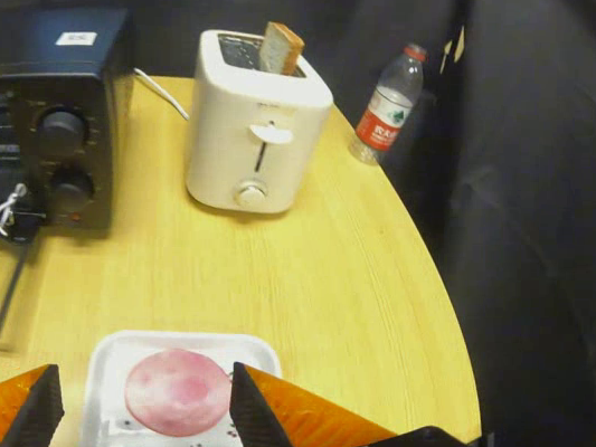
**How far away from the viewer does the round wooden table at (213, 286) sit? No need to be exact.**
321mm.

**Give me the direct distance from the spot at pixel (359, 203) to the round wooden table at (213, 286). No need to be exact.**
261mm.

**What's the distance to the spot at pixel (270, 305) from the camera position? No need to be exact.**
329mm.

